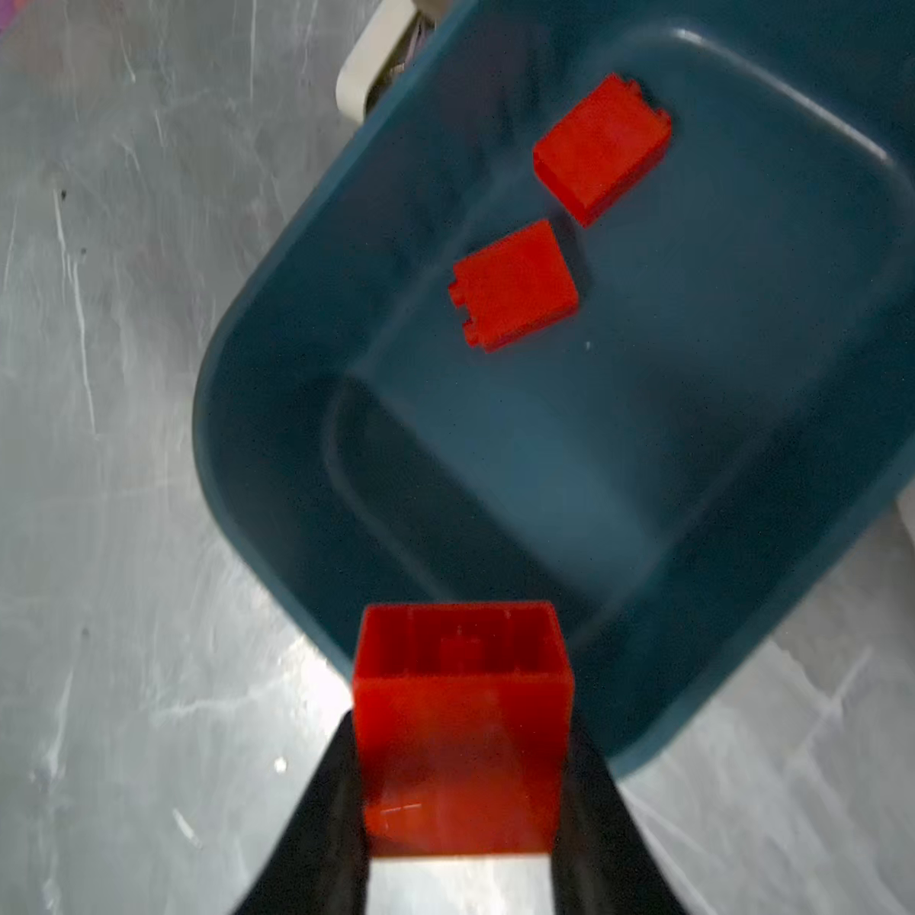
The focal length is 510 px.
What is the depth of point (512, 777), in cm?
7.5
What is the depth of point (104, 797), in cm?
22.4
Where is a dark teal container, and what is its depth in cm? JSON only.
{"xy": [794, 476], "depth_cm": 15.6}
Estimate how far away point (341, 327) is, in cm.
19.3
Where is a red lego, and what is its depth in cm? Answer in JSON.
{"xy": [460, 728], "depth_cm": 7.3}
